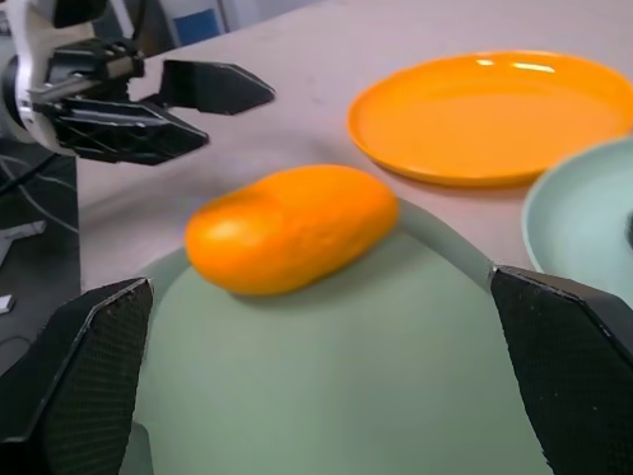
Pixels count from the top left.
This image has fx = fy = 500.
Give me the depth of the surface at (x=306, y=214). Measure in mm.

238

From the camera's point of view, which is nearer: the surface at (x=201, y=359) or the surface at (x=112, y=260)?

surface at (x=201, y=359)

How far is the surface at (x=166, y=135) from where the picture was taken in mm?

235

